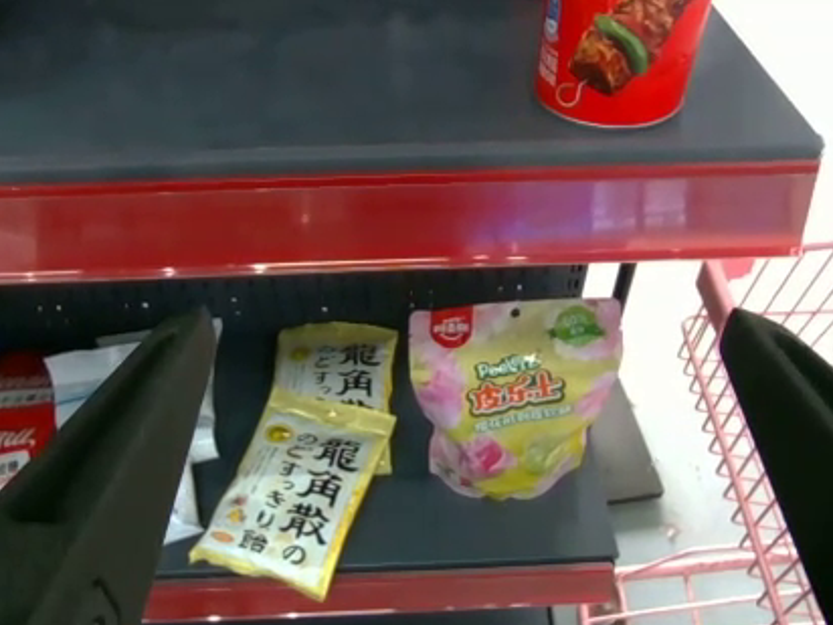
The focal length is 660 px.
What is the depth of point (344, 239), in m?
0.276
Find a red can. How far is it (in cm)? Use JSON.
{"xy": [621, 31], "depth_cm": 25.4}
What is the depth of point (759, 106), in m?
0.300
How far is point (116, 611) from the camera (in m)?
0.083
